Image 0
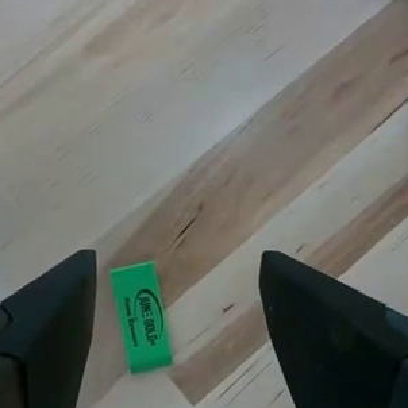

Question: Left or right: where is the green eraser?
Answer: Left.

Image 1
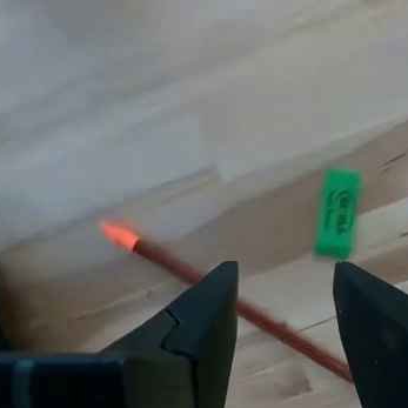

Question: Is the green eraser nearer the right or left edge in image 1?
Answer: Right.

